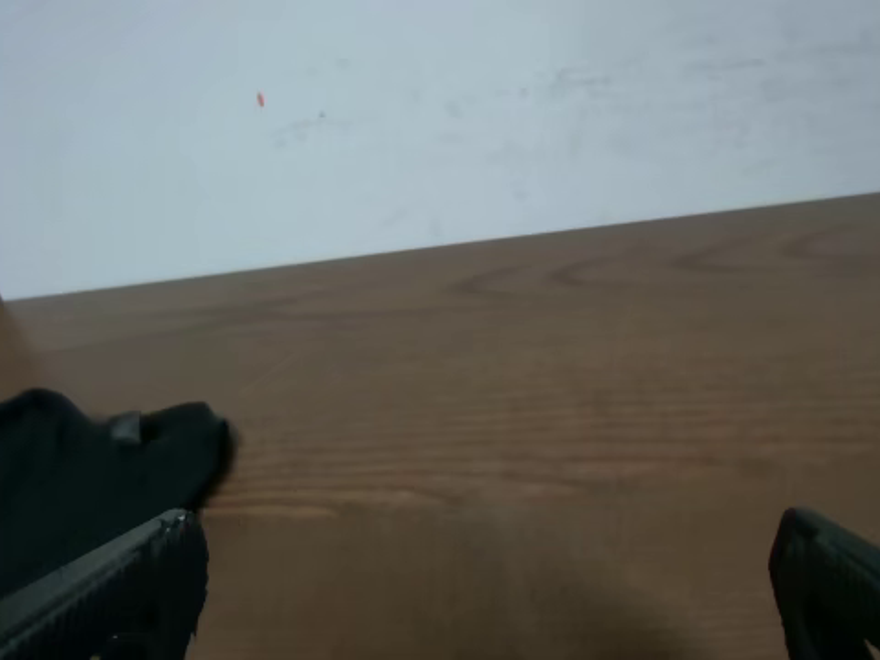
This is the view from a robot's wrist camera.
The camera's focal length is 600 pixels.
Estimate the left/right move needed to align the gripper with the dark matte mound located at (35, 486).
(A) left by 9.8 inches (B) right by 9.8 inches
A
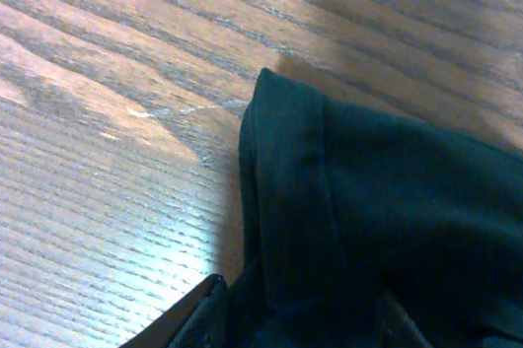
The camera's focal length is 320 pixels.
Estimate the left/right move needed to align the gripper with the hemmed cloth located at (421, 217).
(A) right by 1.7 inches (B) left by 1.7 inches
A
